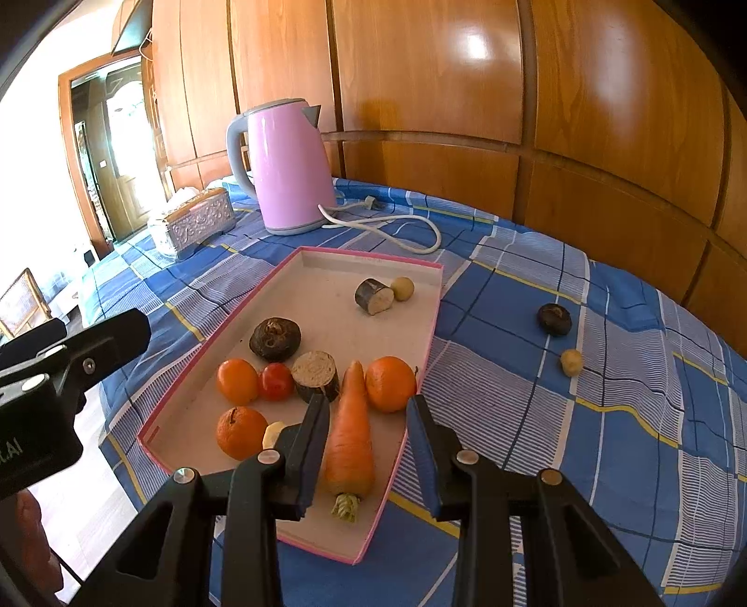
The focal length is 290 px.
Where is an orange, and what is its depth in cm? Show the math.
Pixel: (390, 378)
Edges: (386, 357), (395, 411)
Apparent size = sqrt((395 - 386)**2 + (411 - 357)**2) = 55 px
Actual size ~ 4.0 cm
Distance = focal length * actual size / apparent size = 290 * 4.0 / 55 = 21.1 cm
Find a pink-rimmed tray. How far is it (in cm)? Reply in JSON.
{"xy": [309, 289], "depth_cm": 33.7}
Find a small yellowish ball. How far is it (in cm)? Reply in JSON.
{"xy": [572, 361], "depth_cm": 22.1}
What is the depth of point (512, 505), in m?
0.061
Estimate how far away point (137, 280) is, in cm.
44.2
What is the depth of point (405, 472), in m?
0.178
